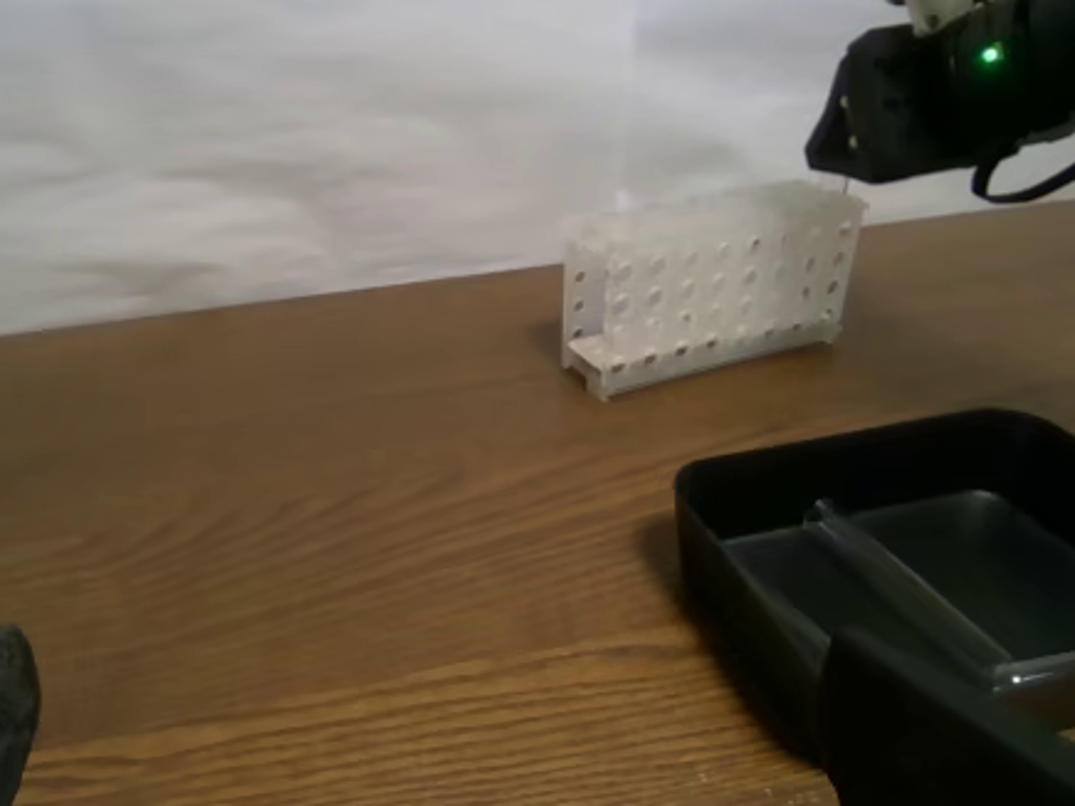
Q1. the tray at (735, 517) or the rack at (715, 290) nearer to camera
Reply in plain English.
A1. That's the tray.

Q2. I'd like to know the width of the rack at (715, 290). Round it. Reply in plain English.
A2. Around 11 cm, I'd say.

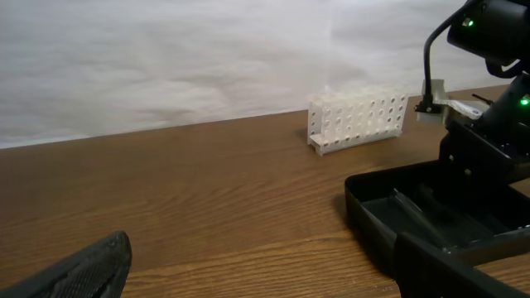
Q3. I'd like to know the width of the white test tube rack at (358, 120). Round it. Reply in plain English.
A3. Around 10 cm, I'd say.

